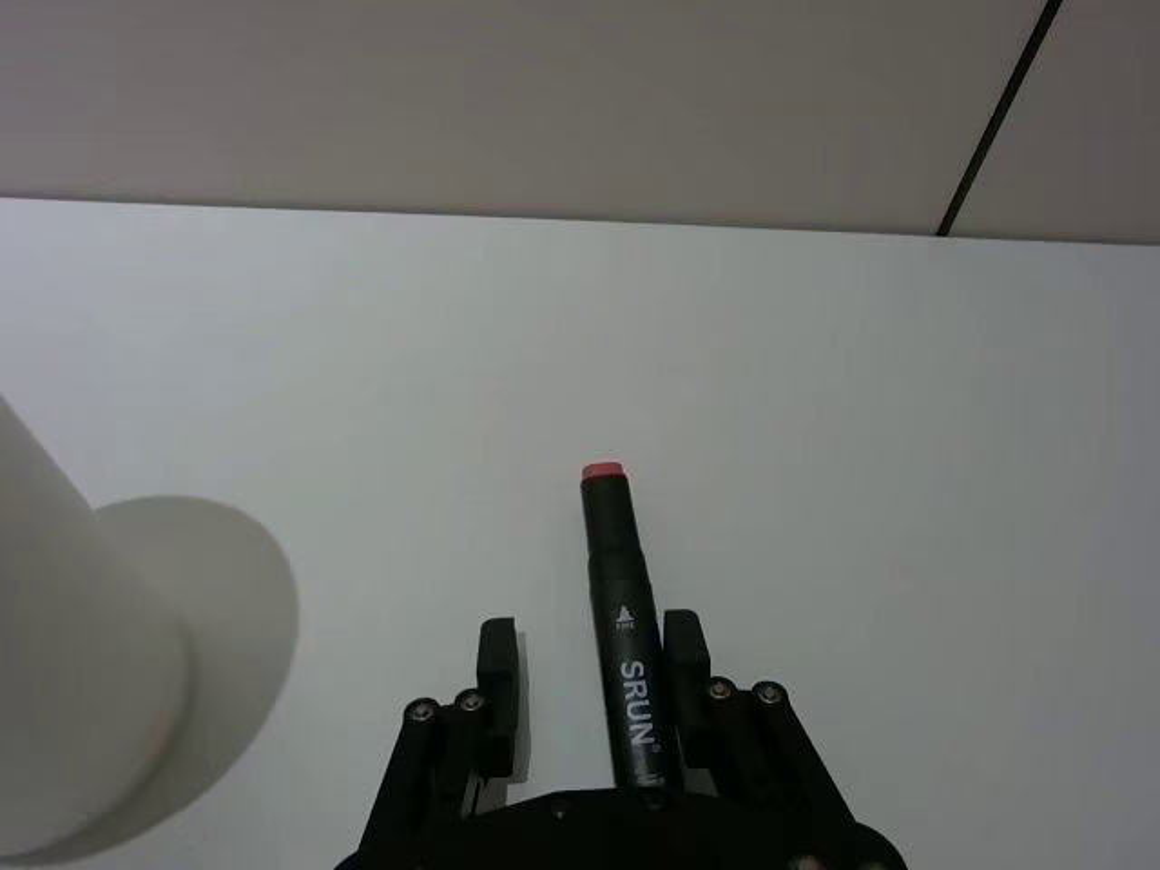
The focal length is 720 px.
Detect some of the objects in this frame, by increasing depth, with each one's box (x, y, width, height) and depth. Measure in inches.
- white cup: [0, 399, 190, 457]; 5.3 in
- black marker pen: [582, 462, 100, 326]; 5.3 in

